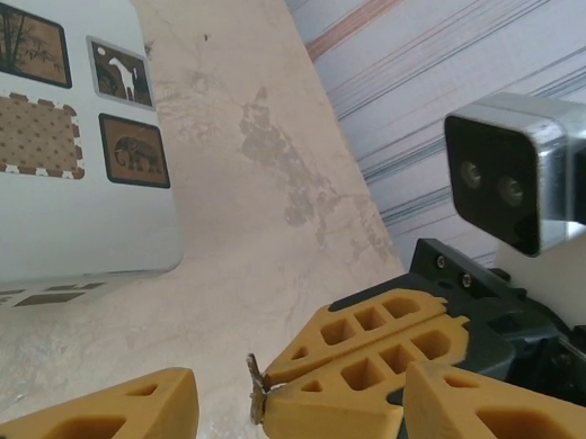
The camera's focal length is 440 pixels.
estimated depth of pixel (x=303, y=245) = 47.6 cm
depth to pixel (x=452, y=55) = 61.7 cm
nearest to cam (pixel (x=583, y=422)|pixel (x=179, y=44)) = pixel (x=583, y=422)
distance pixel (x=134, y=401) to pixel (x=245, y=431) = 29.1 cm
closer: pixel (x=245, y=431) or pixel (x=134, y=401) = pixel (x=134, y=401)
